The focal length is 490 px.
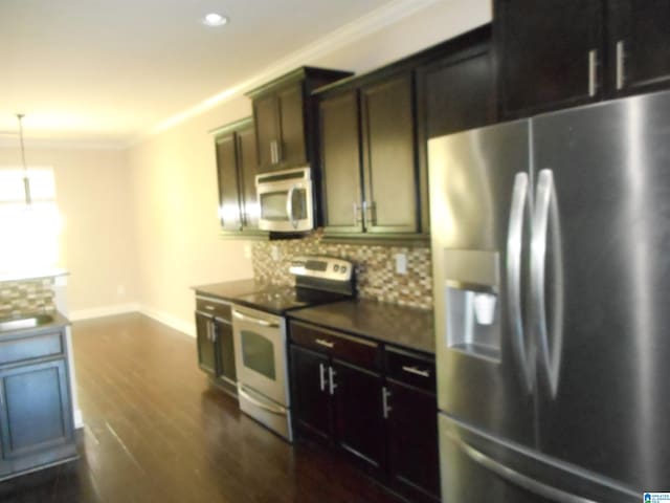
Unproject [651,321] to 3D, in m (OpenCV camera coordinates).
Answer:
(0.83, 0.18, 1.29)

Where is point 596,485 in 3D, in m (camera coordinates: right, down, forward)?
(0.77, 0.69, 1.45)

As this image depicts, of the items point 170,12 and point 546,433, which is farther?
point 170,12

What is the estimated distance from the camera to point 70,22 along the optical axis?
2969mm

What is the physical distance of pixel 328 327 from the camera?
9.20 ft

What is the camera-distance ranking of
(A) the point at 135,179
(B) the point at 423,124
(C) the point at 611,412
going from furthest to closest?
(A) the point at 135,179 > (B) the point at 423,124 > (C) the point at 611,412

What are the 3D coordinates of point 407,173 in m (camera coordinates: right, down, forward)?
(0.38, -0.41, 2.57)

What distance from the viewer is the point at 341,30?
340 cm

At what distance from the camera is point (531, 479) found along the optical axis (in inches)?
63.5

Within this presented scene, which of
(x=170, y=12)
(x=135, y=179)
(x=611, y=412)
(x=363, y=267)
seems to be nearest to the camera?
(x=611, y=412)

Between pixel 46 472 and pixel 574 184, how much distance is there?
3.44 metres

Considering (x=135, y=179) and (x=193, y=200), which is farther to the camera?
(x=135, y=179)

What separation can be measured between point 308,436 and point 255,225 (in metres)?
1.76

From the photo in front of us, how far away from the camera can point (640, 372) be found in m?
1.32

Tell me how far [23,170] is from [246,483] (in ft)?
20.6

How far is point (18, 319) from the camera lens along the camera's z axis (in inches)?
137

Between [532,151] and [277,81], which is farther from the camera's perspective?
[277,81]

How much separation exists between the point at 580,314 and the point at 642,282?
192 mm

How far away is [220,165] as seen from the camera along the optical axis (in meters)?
4.50

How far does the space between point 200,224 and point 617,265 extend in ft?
16.5

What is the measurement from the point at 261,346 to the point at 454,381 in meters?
1.81

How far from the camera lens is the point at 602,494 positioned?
4.72 ft

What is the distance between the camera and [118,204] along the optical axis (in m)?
7.91
